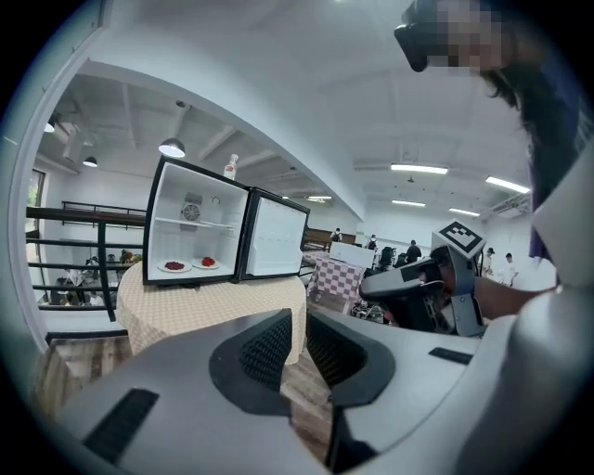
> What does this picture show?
A wide-angle view from a gripper shows an open mini fridge with two plates of red items inside, standing on a cloth-covered table in a large white room.
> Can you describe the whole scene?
A small black-edged fridge stands open on a table with a pale cloth, with two plates of red items inside and a white bottle on top. Around it is a bright, white-walled room with ceiling lights, a black railing on the left and several people in the background. Parts of a gripper fill the foreground, and a device with a black-and-white square marker is on the right.
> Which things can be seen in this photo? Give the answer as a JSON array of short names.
["open mini fridge", "plates with red items", "white bottle", "round table with a pale tablecloth", "checkered tablecloth", "black railing", "ceiling lights", "black-and-white square marker", "gripper", "people"]
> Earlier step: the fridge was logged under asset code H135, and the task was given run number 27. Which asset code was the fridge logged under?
The fridge was logged under asset code H135.
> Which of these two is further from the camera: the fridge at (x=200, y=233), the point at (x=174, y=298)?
The fridge at (x=200, y=233)
